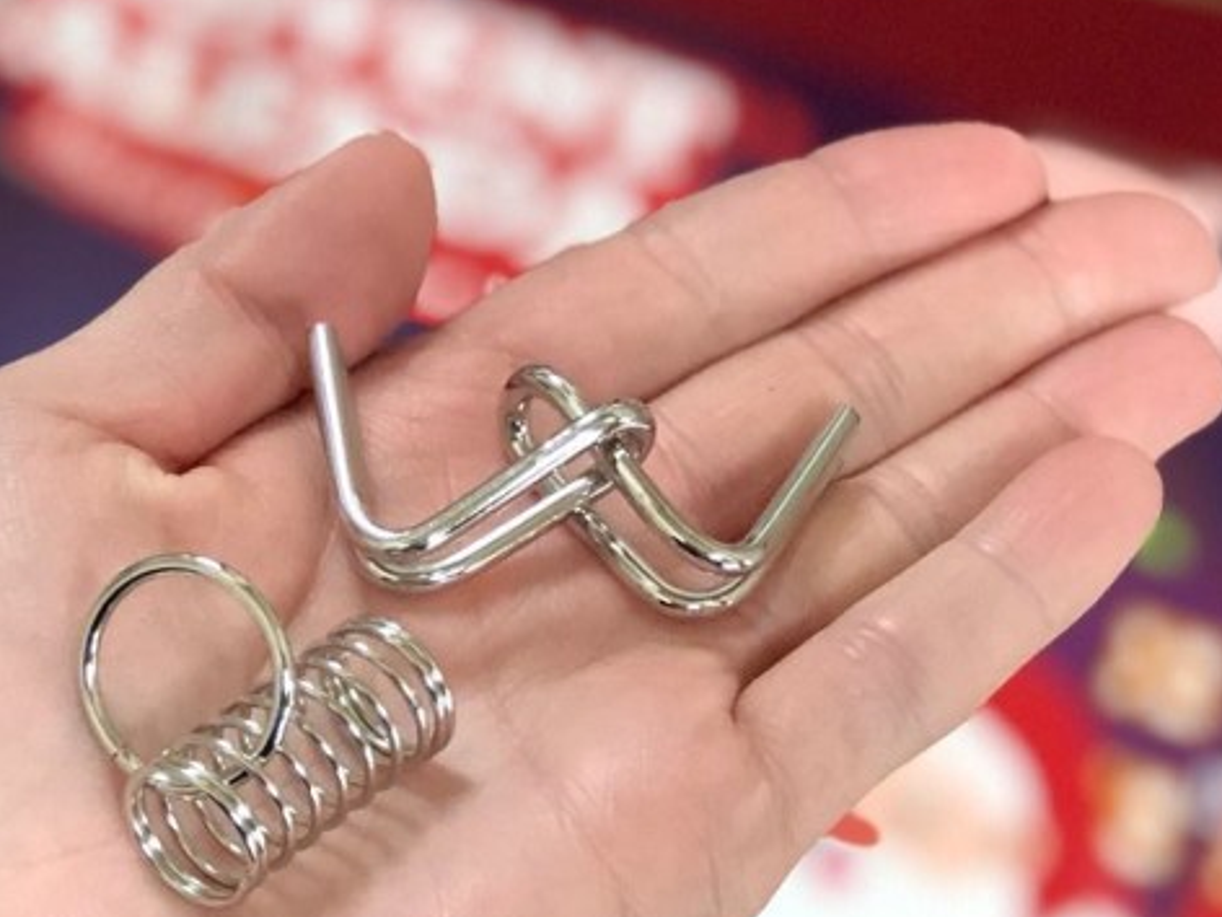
**Tell me how wide the metal ring @ column 252, row 607 is.
1. 1.3 cm 2. 9.4 cm 3. 4.8 cm 4. 2.5 cm**
4

**For this image, determine the depth of the metal ring @ column 252, row 607.
1. 38.6 cm 2. 15.3 cm 3. 24.3 cm**
1

